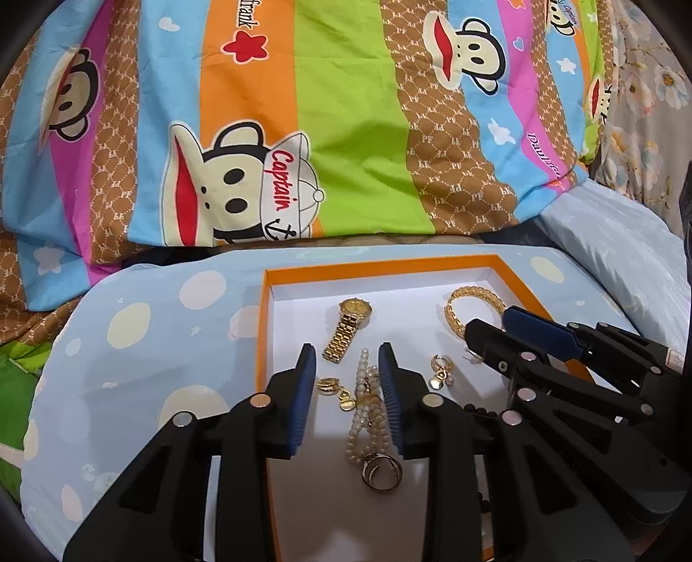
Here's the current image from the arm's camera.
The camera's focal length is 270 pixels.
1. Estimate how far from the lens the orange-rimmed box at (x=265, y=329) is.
roughly 160 mm
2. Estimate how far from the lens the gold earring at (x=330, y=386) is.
roughly 152 mm
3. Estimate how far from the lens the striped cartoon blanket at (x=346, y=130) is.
roughly 303 mm
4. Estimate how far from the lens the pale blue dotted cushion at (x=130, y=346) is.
roughly 158 mm
